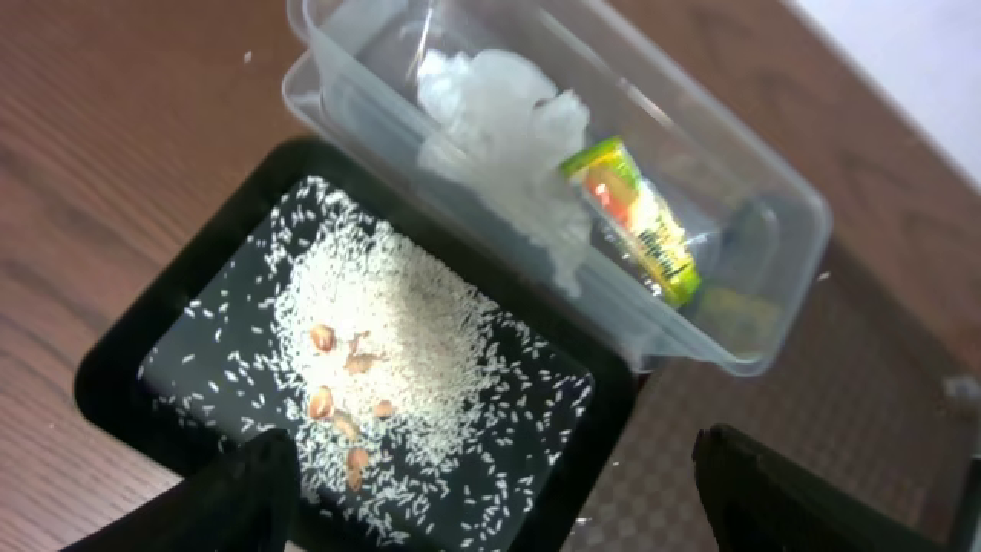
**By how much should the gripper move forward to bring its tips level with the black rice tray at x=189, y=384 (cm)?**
The black rice tray at x=189, y=384 is 15.7 centimetres ahead.

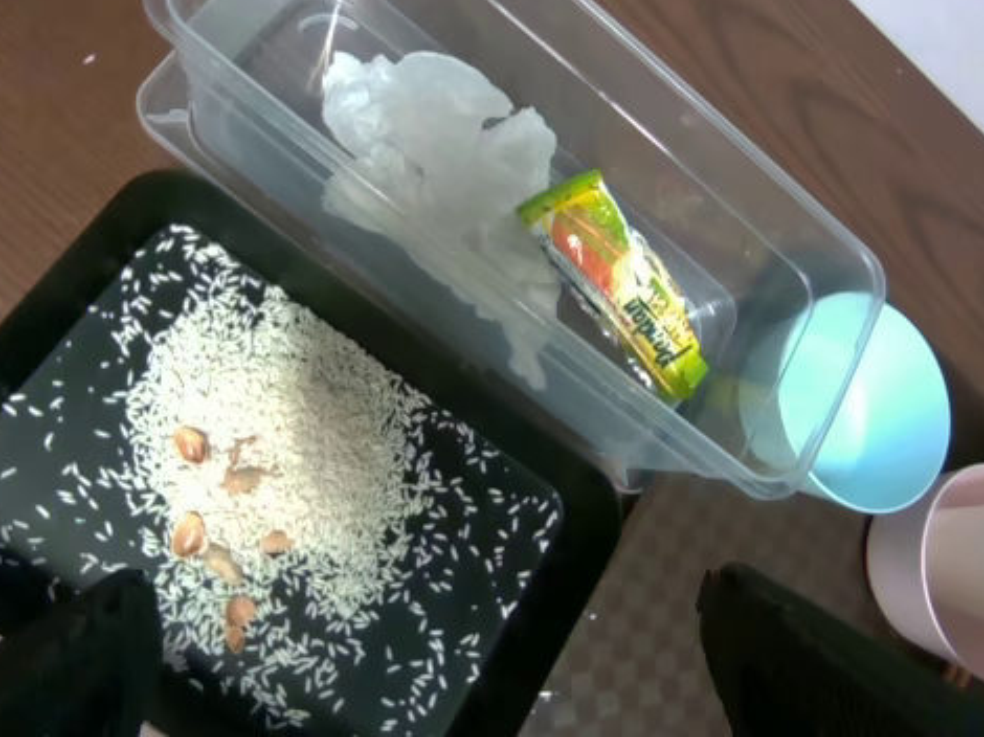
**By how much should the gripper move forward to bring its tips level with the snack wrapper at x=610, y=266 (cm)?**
The snack wrapper at x=610, y=266 is 27.5 centimetres ahead.

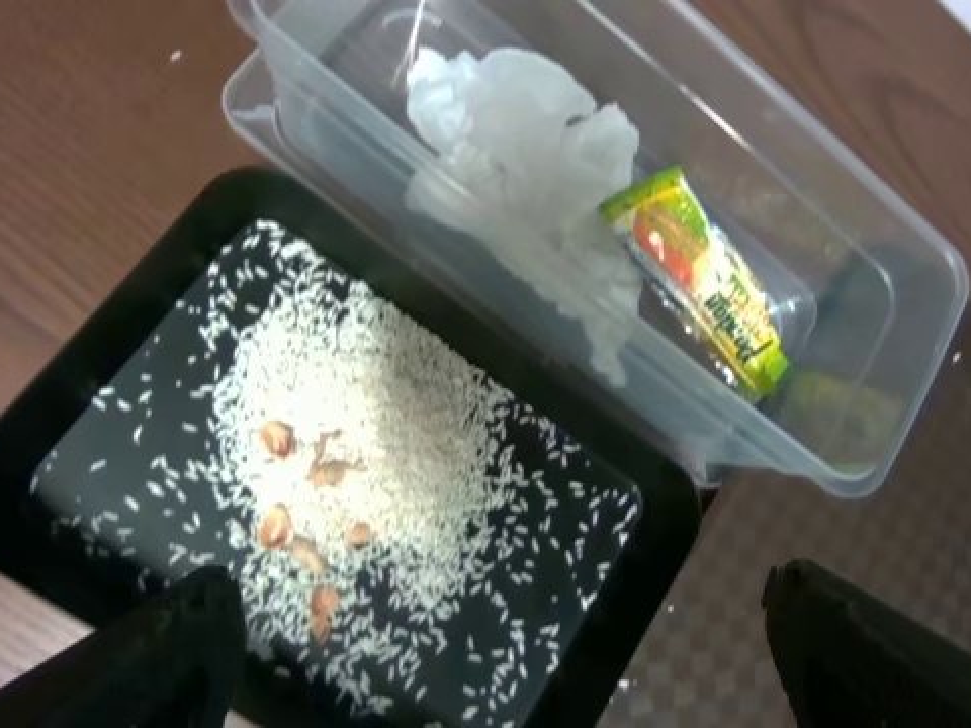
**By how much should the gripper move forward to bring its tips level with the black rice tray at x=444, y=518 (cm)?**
The black rice tray at x=444, y=518 is 18.3 centimetres ahead.

